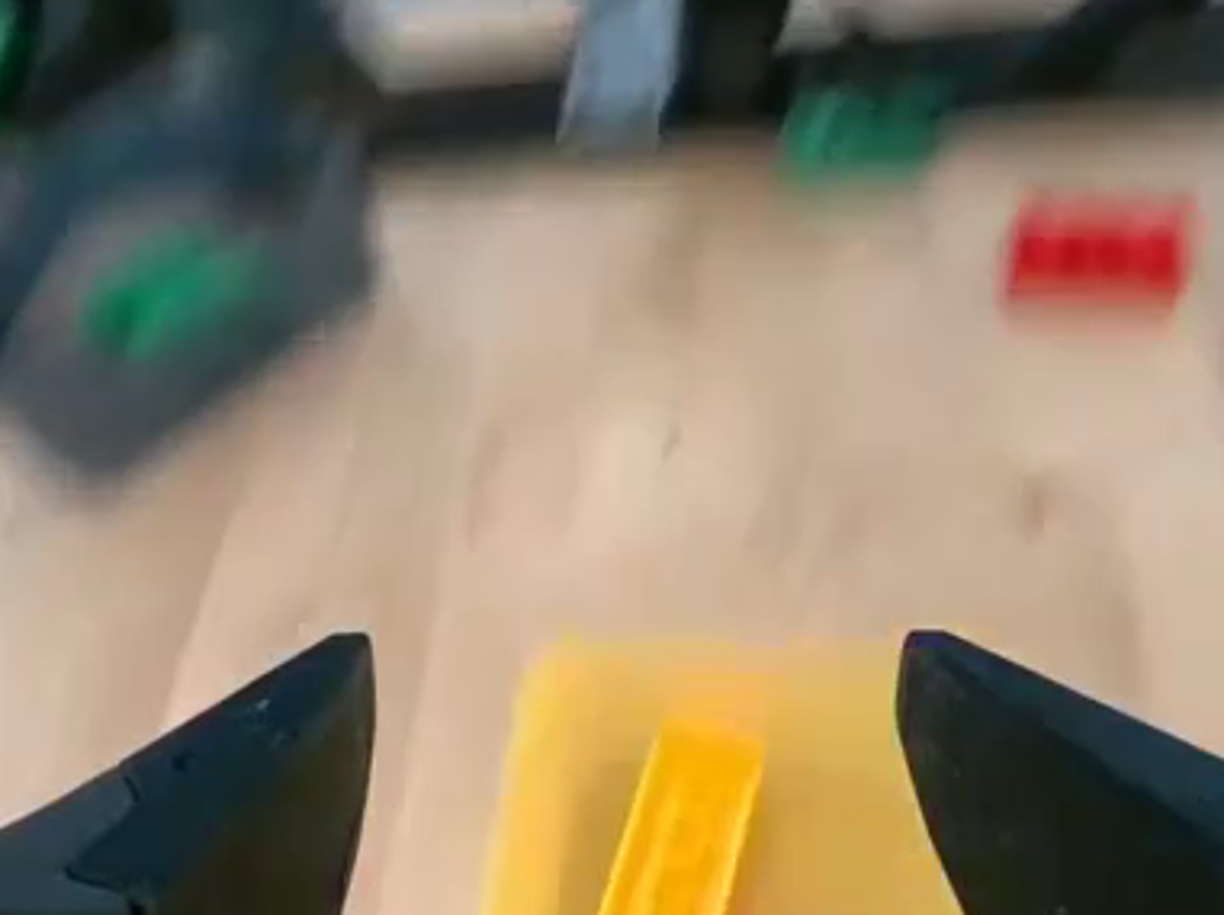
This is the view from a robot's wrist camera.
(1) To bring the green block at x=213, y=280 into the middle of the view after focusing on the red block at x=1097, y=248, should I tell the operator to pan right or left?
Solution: left
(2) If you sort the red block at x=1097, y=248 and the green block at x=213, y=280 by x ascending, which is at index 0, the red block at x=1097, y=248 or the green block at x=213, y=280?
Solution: the green block
